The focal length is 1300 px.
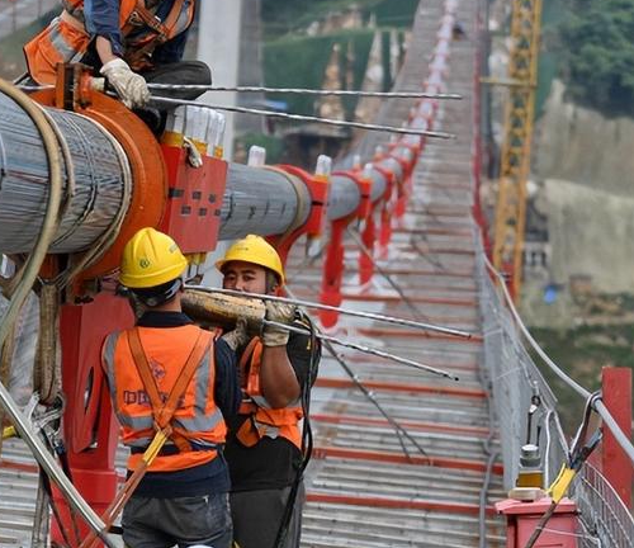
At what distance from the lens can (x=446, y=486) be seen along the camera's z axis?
630 centimetres

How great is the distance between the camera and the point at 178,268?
2988mm

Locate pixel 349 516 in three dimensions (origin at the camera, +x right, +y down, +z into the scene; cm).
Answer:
(14, 105, 565)

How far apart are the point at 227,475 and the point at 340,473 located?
3.23 metres

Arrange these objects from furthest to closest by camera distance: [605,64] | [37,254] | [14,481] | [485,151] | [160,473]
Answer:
1. [605,64]
2. [485,151]
3. [14,481]
4. [160,473]
5. [37,254]

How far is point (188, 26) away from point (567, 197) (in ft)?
173

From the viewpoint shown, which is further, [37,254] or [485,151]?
[485,151]

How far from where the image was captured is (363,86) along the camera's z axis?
54.9 metres

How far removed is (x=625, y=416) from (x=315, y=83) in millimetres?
52165

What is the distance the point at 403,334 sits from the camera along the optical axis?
34.8 feet

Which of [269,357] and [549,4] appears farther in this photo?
[549,4]

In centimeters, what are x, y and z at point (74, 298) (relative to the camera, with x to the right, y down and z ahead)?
(-58, 6, 307)

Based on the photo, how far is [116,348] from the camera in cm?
305

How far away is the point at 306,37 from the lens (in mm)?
58497

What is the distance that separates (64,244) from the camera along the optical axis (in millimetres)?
2663

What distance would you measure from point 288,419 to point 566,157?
5547 cm

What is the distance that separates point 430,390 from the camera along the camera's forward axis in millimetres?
8467

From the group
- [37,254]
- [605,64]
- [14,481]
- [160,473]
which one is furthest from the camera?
[605,64]

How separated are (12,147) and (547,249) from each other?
50933 millimetres

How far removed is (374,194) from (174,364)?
9.14 m

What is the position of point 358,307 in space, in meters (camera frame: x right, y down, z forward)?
(0.38, 0.31, 11.87)

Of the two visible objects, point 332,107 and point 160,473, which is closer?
point 160,473

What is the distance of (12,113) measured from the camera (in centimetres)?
228
